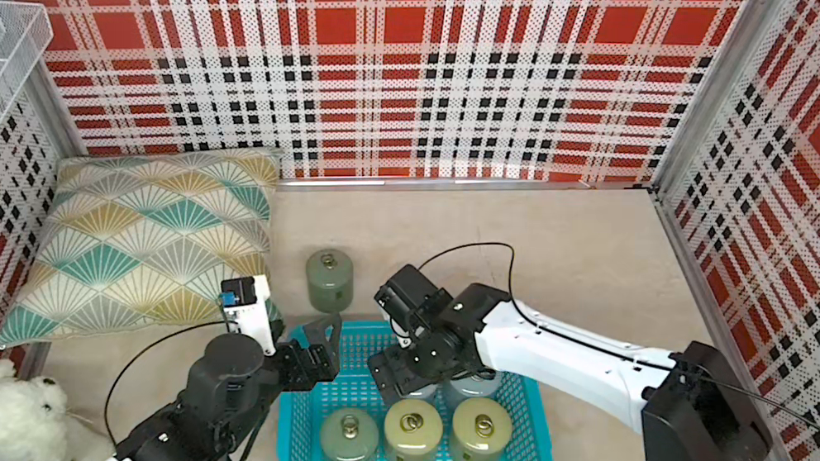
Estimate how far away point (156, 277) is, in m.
0.913
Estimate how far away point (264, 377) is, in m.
0.571
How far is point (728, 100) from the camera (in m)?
1.073
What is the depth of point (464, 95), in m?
1.142
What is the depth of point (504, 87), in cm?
112.5
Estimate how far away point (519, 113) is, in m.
1.176
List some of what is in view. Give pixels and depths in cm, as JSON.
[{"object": "geometric fan pattern pillow", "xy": [134, 244], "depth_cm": 93.4}]
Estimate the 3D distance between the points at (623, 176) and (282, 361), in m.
0.905
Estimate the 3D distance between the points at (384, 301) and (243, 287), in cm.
17.2
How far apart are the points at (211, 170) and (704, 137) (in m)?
0.918
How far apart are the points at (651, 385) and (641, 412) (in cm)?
3.0
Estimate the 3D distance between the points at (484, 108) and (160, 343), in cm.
77.2
